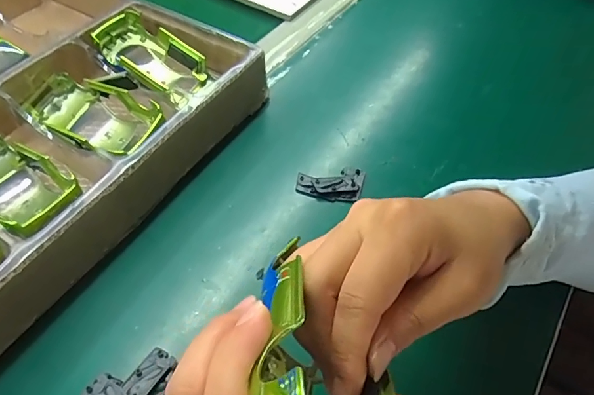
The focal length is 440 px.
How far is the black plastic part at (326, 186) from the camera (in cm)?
34.7
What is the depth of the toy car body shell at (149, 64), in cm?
40.4
